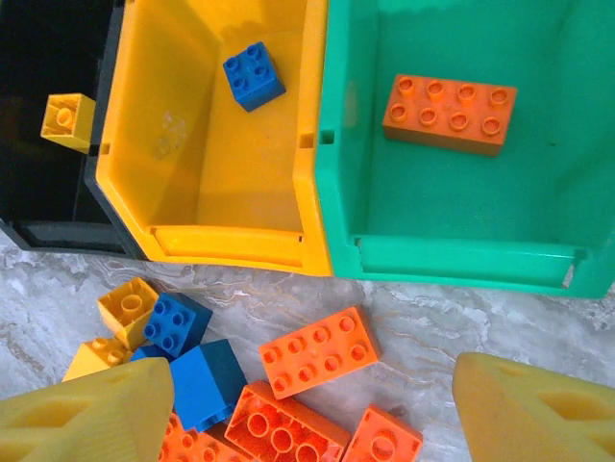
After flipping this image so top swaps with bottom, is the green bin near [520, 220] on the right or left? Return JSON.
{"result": "right"}
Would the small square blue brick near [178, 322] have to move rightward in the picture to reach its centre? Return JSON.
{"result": "yes"}
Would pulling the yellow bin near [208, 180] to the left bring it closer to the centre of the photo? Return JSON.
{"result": "no"}
